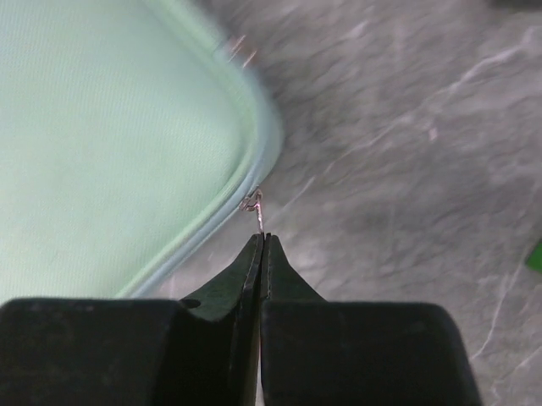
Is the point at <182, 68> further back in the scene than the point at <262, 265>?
yes
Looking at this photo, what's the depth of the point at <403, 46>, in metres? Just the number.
0.214
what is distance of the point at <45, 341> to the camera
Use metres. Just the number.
0.031
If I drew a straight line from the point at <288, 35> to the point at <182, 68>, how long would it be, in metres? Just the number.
0.072
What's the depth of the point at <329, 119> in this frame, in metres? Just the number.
0.222
